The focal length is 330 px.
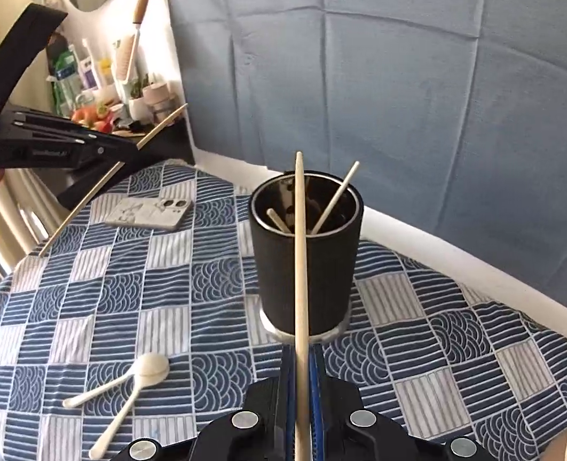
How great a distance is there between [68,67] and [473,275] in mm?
1179

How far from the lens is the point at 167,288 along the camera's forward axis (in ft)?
1.410

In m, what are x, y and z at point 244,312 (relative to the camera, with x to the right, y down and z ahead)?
(-0.049, 0.101, 0.398)

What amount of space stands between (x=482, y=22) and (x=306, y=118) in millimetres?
311

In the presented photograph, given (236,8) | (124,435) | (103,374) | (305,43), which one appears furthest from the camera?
(236,8)

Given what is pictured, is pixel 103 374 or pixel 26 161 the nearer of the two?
pixel 26 161

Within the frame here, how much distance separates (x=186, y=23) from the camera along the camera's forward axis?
1.782 ft

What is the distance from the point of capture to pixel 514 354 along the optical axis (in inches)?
12.48

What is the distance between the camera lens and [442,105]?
35.3 cm

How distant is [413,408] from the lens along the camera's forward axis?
0.954ft

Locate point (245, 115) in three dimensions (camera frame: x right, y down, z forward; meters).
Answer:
(-0.071, -0.217, 0.592)

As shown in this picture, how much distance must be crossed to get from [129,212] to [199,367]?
344mm

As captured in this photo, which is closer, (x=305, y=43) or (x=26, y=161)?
(x=26, y=161)

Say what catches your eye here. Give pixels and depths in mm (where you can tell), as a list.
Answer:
- dark cup [306, 260]
- checked blue cloth [135, 292]: 429 mm

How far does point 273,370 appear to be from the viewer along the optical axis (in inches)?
13.26

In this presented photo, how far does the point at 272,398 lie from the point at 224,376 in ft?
0.910

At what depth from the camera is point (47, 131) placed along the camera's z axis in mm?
172

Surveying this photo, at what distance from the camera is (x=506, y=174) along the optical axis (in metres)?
0.340
